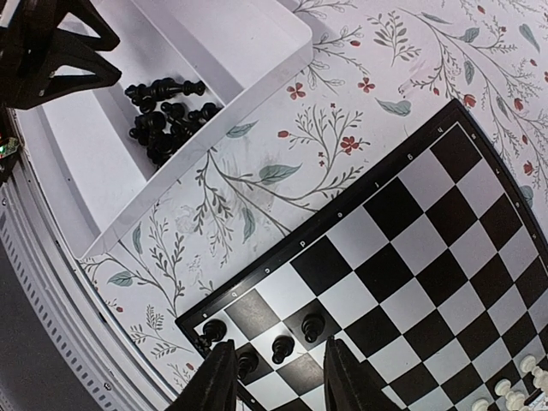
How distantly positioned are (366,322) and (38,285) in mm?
362

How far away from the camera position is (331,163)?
210 millimetres

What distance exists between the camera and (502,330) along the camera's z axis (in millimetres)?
168

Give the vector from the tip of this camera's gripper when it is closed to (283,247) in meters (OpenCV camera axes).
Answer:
(0.004, -0.023, 0.106)

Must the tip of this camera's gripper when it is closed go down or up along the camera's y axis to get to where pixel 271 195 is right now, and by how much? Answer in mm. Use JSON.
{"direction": "up", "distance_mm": 58}

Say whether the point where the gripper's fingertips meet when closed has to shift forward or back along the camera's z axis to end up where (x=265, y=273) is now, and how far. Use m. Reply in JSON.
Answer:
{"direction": "forward", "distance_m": 0.109}

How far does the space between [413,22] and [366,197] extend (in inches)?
6.27

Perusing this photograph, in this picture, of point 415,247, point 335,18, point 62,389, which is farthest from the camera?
point 62,389

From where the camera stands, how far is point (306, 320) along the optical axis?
0.19 metres

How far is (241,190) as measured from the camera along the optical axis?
0.22 m

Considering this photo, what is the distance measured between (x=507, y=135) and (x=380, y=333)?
188 mm

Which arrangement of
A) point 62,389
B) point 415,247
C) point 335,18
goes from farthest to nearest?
point 62,389
point 335,18
point 415,247

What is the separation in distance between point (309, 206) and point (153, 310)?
0.545ft

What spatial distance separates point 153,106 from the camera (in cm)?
22.9

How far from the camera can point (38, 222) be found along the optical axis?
0.873 ft

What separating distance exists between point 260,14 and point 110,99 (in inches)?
6.35

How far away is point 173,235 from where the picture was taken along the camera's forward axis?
0.23 metres

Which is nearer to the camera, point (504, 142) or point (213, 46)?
point (504, 142)

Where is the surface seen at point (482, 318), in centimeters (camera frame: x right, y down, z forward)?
(15.8, 8.7, 17.2)

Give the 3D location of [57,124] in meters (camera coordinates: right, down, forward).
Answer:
(-0.245, -0.089, 0.258)

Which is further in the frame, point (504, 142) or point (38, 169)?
point (38, 169)

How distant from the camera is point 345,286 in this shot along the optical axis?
0.629 feet

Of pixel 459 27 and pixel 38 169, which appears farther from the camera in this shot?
pixel 38 169

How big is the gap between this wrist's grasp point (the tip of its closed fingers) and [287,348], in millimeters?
113

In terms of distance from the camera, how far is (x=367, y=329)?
0.19 metres

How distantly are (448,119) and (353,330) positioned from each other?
0.17 meters

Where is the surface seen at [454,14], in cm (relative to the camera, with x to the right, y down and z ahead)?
(15.9, -16.8, 18.8)
